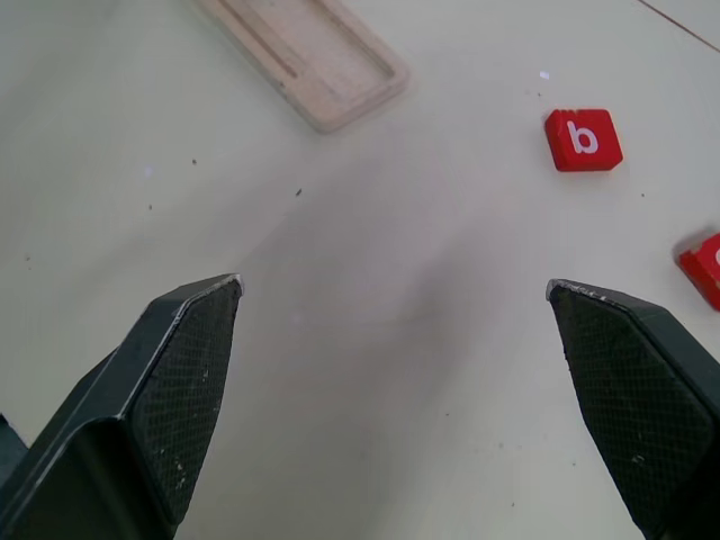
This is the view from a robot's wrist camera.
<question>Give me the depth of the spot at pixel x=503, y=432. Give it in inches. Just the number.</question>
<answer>6.2</answer>
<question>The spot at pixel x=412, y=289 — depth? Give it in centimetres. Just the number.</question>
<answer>18.1</answer>
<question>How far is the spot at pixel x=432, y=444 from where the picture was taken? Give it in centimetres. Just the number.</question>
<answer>16.0</answer>
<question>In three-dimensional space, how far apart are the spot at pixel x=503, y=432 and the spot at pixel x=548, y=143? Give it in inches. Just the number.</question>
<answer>5.6</answer>
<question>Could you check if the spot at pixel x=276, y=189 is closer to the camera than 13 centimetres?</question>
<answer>no</answer>
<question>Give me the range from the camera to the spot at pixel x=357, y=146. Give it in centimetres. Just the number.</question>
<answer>20.8</answer>
